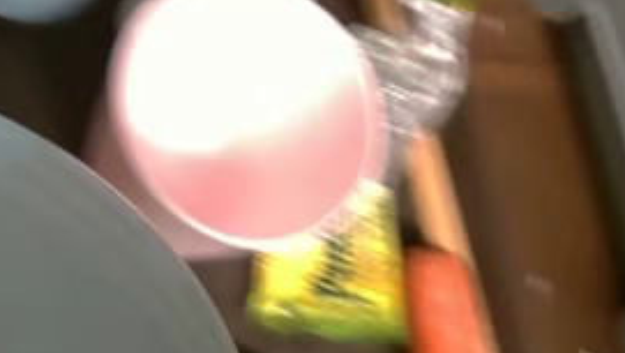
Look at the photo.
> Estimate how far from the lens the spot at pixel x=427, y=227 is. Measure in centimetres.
Approx. 31.8 cm
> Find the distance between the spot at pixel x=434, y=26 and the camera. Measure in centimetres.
Approx. 28.1 cm
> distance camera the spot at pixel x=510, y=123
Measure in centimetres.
Approx. 36.9 cm
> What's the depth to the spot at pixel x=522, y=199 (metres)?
Approx. 0.359 m
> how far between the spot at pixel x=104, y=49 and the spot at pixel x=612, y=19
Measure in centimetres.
Approx. 23.1 cm
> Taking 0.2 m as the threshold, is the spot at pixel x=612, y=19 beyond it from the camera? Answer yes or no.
Yes
